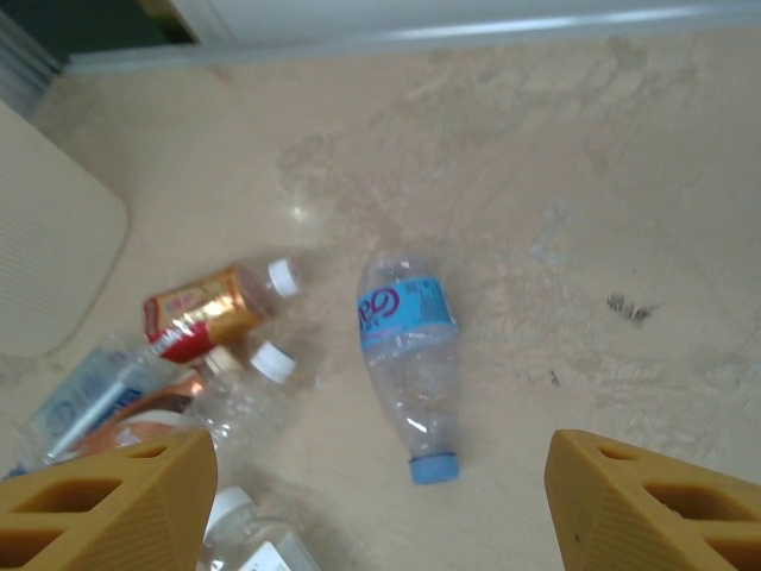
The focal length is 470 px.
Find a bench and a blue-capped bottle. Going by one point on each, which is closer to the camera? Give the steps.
Bench: at (570, 179), depth ≈ 38.8 cm
Blue-capped bottle: at (408, 357), depth ≈ 33.0 cm
Depths: 33.0 < 38.8
Closer to the camera: blue-capped bottle
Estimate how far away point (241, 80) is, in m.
0.57
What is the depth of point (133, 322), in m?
0.47
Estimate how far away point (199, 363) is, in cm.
39.0
